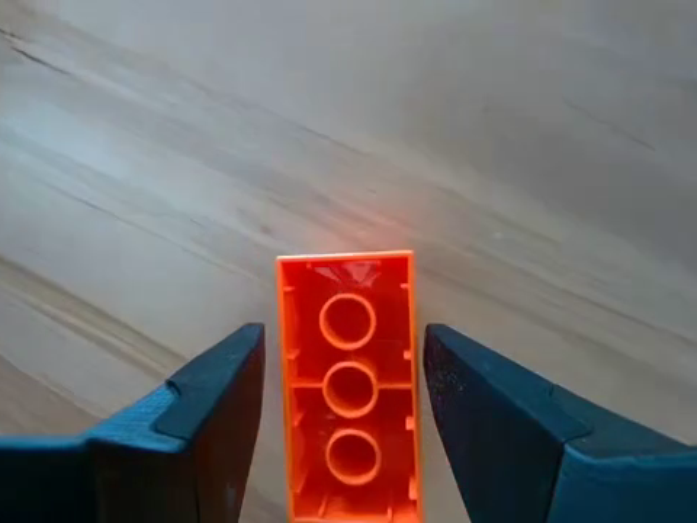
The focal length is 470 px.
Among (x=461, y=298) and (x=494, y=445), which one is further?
(x=461, y=298)

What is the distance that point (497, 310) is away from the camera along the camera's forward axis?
0.13 m

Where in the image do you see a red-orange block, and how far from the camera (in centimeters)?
(347, 385), 11.7 centimeters

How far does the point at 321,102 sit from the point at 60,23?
90 mm

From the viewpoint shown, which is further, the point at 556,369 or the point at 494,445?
the point at 556,369

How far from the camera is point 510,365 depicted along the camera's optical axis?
84mm

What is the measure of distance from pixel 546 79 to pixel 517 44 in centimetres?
1.2

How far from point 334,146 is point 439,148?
2.9 cm

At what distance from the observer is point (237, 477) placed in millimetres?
82

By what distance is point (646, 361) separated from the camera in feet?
0.41

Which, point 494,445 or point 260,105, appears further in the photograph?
point 260,105

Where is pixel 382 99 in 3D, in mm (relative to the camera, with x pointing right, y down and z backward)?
(9, -45, -131)

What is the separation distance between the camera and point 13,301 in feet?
0.48

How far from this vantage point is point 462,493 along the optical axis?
0.09 meters

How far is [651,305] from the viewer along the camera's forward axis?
4.94 inches

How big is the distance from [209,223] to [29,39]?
0.284ft

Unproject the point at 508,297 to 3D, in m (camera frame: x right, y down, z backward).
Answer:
(0.042, 0.010, -0.129)

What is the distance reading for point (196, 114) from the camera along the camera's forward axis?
0.14 metres
